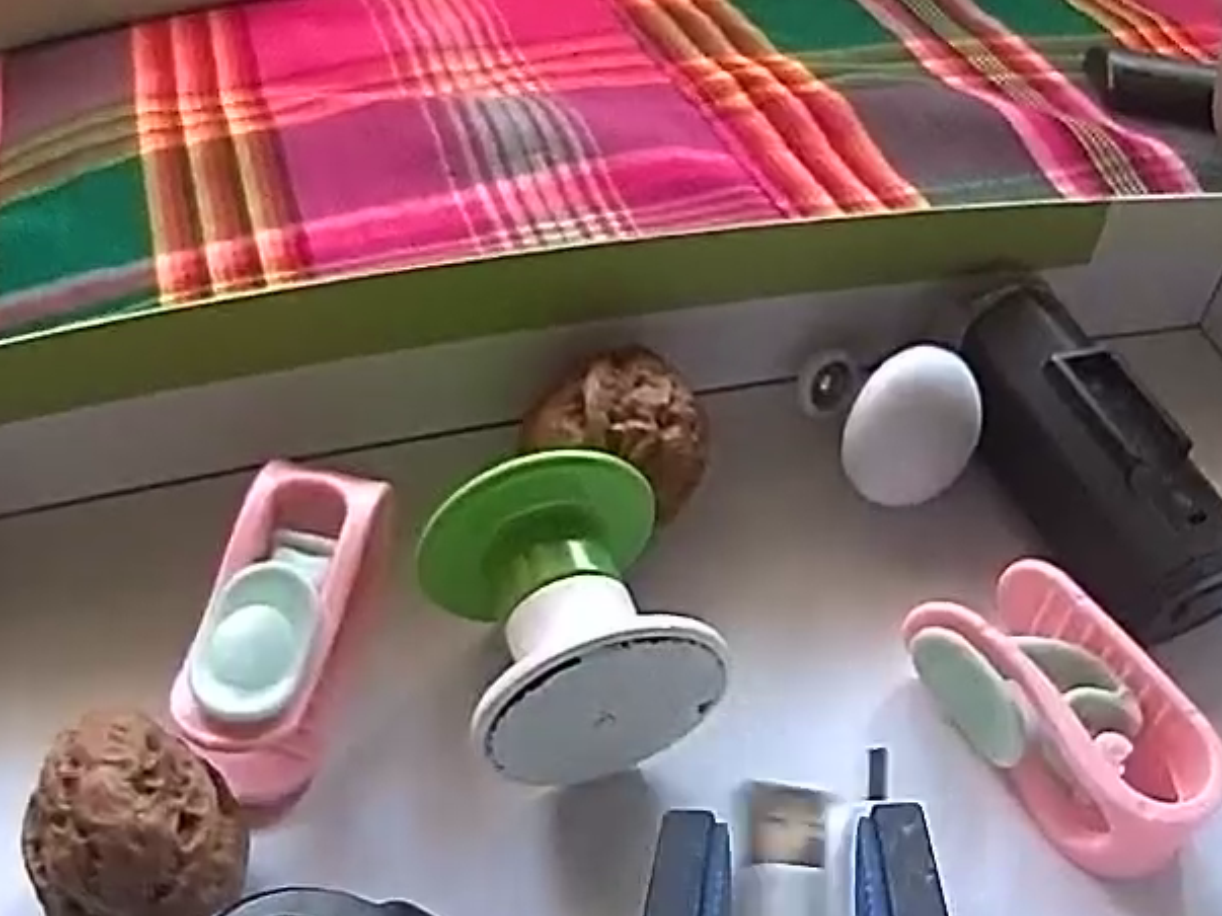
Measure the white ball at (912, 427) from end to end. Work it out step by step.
Real size: about 2.6 cm
Edges: (881, 506), (944, 349)
Size in pixels = sqrt((944 - 881)^2 + (506 - 349)^2) = 169 px
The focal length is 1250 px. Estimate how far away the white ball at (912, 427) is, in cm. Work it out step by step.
Distance from the camera = focal length * real size / size in pixels = 1250 * 2.6 / 169 = 19.2 cm
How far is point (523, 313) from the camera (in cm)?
18.1
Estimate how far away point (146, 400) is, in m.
0.166
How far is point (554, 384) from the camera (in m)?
0.182
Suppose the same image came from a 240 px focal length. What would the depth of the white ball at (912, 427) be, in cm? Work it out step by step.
Distance from the camera = focal length * real size / size in pixels = 240 * 2.6 / 169 = 3.7 cm
